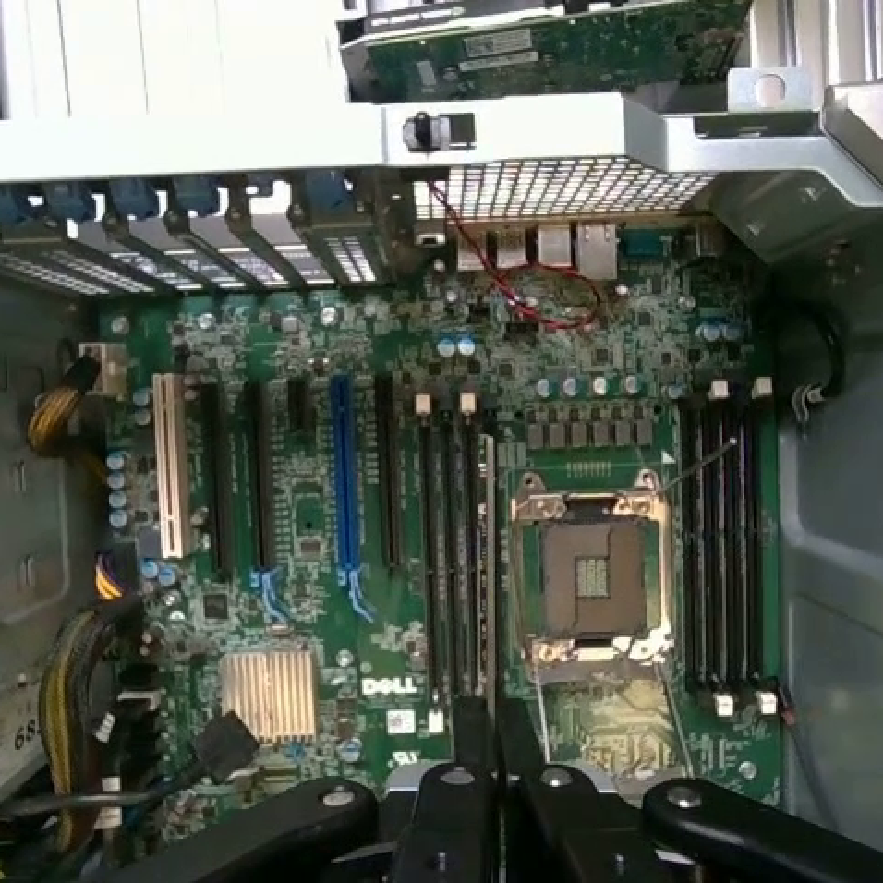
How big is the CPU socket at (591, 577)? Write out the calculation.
Real span ≈ 8.5 cm
Endpoints: (589, 492), (595, 671)
Apparent span = √((595 − 589)² + (671 − 492)²) = 179 px
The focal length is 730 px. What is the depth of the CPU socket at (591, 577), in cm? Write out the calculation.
Distance from the camera = focal length × real span / apparent span = 730 × 8.5 / 179 = 34.7 cm
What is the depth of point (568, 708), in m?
0.355
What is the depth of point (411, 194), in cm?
27.4
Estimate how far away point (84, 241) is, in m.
0.246
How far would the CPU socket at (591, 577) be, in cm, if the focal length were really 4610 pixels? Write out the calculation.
Distance from the camera = focal length × real span / apparent span = 4610 × 8.5 / 179 = 218.9 cm
